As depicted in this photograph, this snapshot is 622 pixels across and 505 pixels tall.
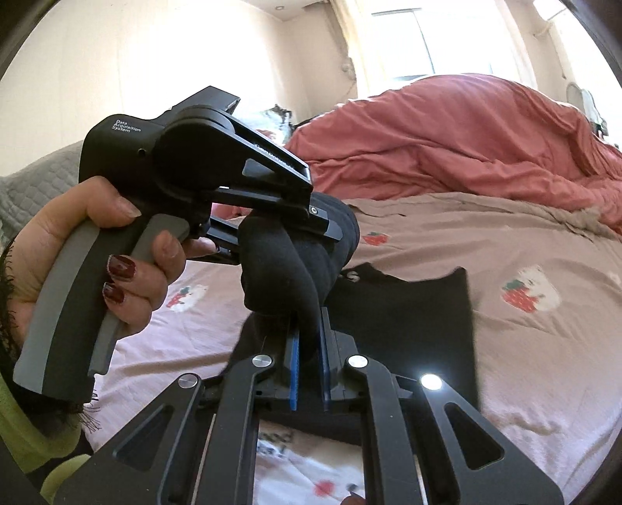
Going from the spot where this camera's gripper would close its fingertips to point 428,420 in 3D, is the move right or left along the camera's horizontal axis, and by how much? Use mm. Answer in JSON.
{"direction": "right", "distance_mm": 34}

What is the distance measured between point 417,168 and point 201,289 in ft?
1.973

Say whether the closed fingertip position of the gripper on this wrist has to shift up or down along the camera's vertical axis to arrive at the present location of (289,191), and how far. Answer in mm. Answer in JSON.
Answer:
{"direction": "up", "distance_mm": 73}

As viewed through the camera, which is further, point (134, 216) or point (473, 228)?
point (473, 228)

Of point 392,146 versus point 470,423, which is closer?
point 470,423

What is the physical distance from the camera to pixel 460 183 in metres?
0.474

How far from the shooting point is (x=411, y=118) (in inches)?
19.71

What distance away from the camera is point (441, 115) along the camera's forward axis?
462mm

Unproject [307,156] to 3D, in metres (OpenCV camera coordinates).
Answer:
(-0.004, -0.312, 0.705)

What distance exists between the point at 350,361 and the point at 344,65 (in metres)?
3.022

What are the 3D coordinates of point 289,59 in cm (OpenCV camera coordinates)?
(-23.4, -234.4, 212.6)

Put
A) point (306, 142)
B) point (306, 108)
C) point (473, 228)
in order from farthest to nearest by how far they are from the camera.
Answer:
1. point (306, 108)
2. point (306, 142)
3. point (473, 228)

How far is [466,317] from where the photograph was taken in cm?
21.1

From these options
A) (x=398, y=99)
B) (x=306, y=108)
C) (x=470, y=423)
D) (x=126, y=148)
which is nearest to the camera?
(x=470, y=423)

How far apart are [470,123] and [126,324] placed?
0.718 m

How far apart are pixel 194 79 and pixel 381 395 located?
210.4cm

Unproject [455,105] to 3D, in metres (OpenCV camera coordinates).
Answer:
(0.375, -0.387, 0.436)

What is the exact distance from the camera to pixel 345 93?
88.94 inches

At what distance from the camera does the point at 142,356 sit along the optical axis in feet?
0.903

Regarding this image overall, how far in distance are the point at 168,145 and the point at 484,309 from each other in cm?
32.0

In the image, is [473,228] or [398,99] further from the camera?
[398,99]

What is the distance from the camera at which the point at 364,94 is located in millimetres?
2109

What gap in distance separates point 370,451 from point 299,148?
0.795 m

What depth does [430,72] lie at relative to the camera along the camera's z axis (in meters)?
2.154

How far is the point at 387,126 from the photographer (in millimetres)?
540

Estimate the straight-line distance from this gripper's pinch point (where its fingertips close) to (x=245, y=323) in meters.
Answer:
0.209

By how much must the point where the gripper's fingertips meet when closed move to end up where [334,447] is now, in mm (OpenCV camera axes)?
(19, 113, 12)
